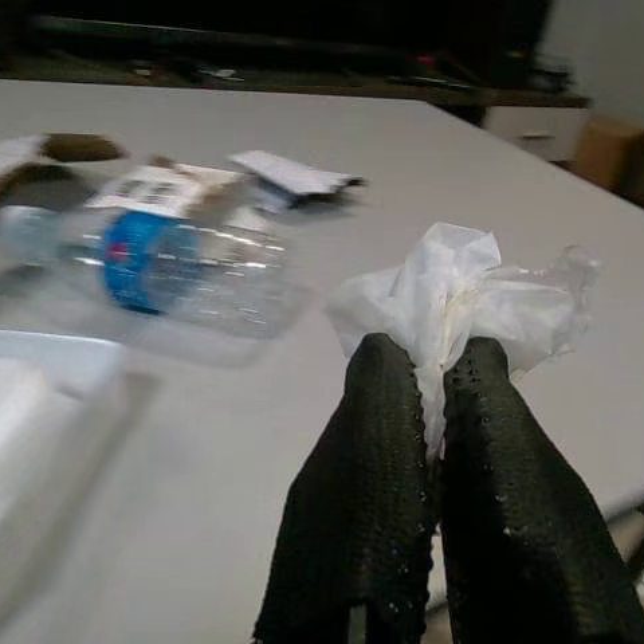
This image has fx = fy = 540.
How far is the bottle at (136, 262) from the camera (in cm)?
28.7
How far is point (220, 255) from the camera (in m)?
0.28
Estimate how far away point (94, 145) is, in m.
0.37
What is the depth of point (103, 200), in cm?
31.5
